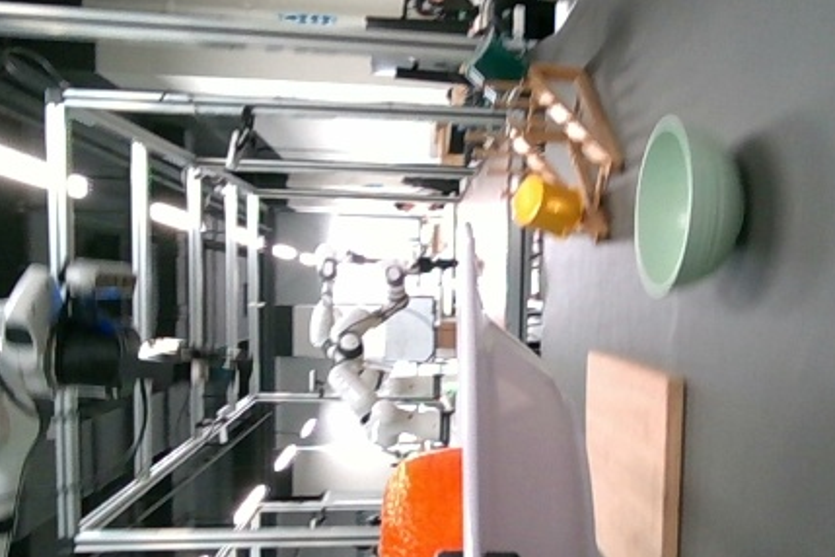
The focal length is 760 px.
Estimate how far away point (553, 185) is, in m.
0.978
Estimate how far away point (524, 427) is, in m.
0.188
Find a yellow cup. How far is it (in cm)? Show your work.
Location: (551, 207)
Edges: (515, 195), (580, 217)
Size in the image = √((580 − 515)² + (217 − 195)²) = 69 px
Real size ≈ 9.2 cm
Distance = focal length × real size ÷ size in the image = 760 × 9.2 ÷ 69 = 101.3 cm
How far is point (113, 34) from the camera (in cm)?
129.9
